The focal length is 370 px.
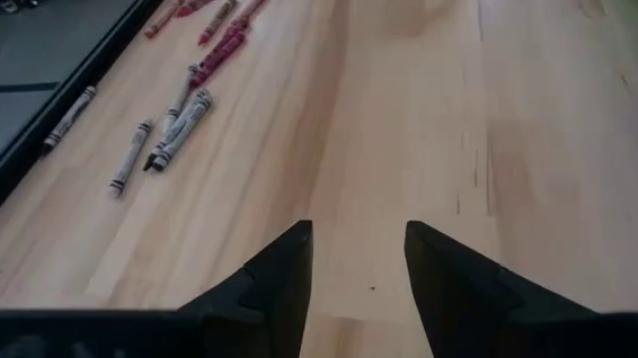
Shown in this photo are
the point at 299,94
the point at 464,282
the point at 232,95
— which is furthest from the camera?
the point at 232,95

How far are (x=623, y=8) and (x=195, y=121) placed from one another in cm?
35.5

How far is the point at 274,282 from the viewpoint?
0.068 meters

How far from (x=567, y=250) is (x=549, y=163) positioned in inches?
2.22

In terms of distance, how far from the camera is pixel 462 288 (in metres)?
0.071

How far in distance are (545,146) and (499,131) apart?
0.094 feet

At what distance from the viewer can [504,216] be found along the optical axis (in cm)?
20.2

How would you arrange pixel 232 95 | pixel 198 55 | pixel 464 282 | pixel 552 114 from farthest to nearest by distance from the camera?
pixel 198 55
pixel 232 95
pixel 552 114
pixel 464 282

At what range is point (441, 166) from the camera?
0.759 ft

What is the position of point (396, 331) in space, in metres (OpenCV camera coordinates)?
(0.039, 0.076, 0.182)

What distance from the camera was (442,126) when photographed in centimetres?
24.9

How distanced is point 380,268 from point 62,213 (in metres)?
0.251

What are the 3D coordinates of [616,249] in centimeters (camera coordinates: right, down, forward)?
(15.0, 3.6, 17.7)

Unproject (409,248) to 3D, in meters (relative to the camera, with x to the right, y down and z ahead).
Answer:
(0.026, 0.020, 0.103)

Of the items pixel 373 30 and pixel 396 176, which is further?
pixel 373 30

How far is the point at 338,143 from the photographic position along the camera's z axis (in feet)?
0.865

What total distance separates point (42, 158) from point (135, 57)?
0.470 feet

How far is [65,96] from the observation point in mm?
366

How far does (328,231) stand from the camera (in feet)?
0.735

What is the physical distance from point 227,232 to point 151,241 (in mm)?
56

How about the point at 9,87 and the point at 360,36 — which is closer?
the point at 360,36

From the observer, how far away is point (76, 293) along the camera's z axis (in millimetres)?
243

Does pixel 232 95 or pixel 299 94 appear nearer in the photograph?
pixel 299 94
